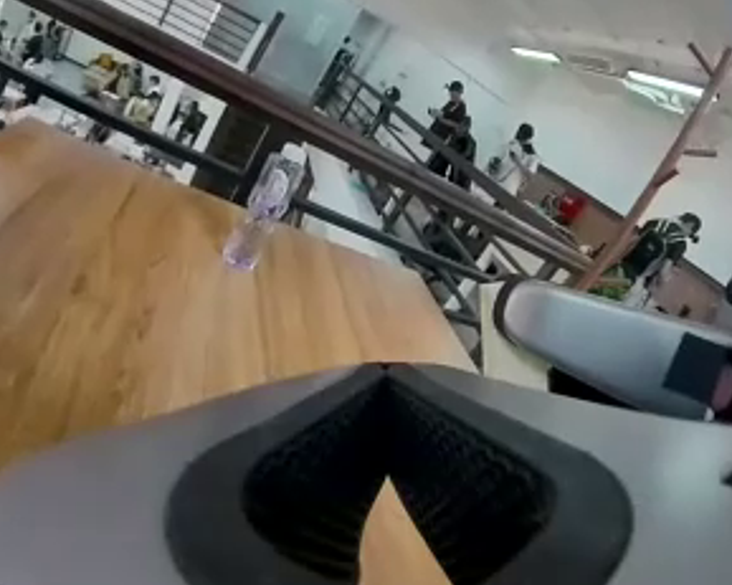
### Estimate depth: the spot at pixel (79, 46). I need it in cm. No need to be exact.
451 centimeters

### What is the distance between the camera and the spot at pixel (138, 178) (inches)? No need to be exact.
25 inches

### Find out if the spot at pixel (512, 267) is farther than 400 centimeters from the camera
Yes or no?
no

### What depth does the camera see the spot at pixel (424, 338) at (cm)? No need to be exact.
80 centimeters

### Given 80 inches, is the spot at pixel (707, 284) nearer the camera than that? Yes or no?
no

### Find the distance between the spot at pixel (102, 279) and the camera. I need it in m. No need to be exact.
0.46 meters

